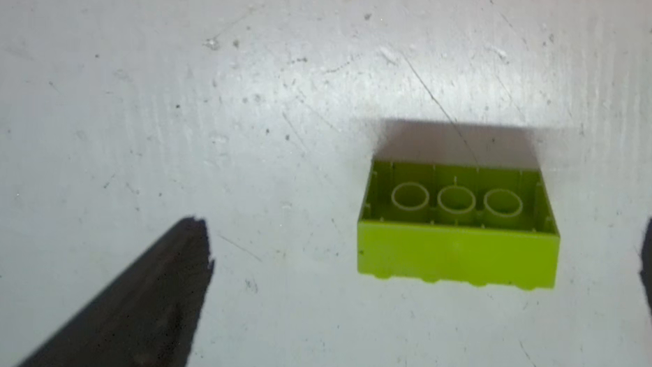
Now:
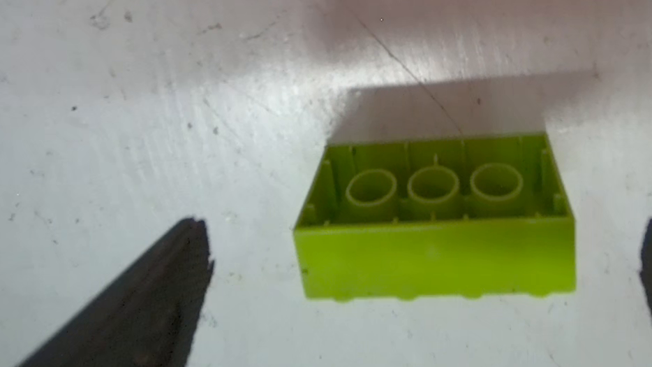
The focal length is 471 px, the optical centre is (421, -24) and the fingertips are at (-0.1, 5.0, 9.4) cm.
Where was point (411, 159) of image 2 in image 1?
[437, 178]
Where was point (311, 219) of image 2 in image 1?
[368, 214]
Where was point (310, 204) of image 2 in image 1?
[367, 203]
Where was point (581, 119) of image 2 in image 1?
[567, 164]
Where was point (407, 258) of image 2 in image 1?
[436, 251]
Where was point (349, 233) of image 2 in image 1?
[397, 228]
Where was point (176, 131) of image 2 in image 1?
[256, 134]
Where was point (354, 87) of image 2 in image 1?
[401, 118]
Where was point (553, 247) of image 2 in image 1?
[542, 255]
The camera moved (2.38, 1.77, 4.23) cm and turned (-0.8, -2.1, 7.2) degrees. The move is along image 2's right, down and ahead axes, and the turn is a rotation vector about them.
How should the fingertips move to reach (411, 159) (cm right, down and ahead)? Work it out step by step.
Same point in image 1: (437, 178)
Lens distortion: small
Without the rotation = (437, 178) rotated by (0.8, 2.1, -7.2) degrees = (479, 166)
Shift in x = 479 - 411 = 68 px
Pixels from centre = 479 - 421 = 58 px
Depth = (focal length × move right - pixels from centre × move ahead) / shift = (471 × 2.38 - 58 × 4.23) / 68 = (1120.98 - 245.34) / 68 = 875.64 / 68 = 12.9 cm
Right of the camera ≈ -0.3 cm
Down from the camera ≈ 4.7 cm
Offset = (right, down, depth) - fingertips = (-0.3, 4.7, 12.9) - (-0.1, 5.0, 9.4) = (-0.2, -0.3, 3.5) cm
Would the fingertips close on that exact spot? no
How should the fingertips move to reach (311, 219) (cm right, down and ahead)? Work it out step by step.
Same point in image 1: (368, 214)
Lens distortion: small
Without the rotation = (368, 214) rotated by (0.8, 2.1, -7.2) degrees = (415, 209)
Shift in x = 415 - 311 = 104 px
Pixels from centre = 415 - 421 = -6 px
Depth = (focal length × move right - pixels from centre × move ahead) / shift = (471 × 2.38 - (-6) × 4.23) / 104 = (1120.98 - (-25.38)) / 104 = 1146.36 / 104 = 11.0 cm
Right of the camera ≈ -2.6 cm
Down from the camera ≈ 5.4 cm
Offset = (right, down, depth) - fingertips = (-2.6, 5.4, 11.0) - (-0.1, 5.0, 9.4) = (-2.5, 0.4, 1.6) cm
Would the fingertips close on that exact spot? maybe
